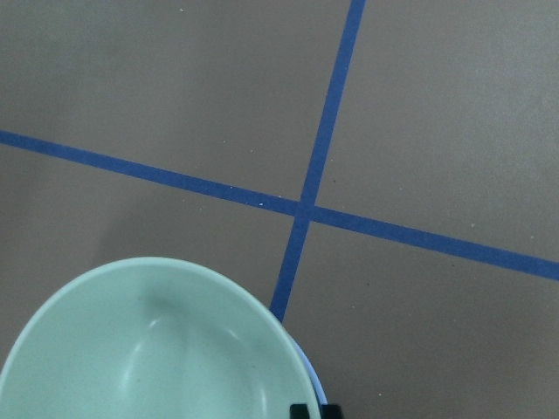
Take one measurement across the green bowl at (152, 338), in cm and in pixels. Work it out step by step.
Real size: about 12.5 cm
Opposite edges: (18, 338), (289, 338)
Size in the image = 289 - 18 = 271 px
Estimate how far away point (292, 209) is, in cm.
25.8
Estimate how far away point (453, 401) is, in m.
0.22
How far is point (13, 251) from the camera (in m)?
0.28
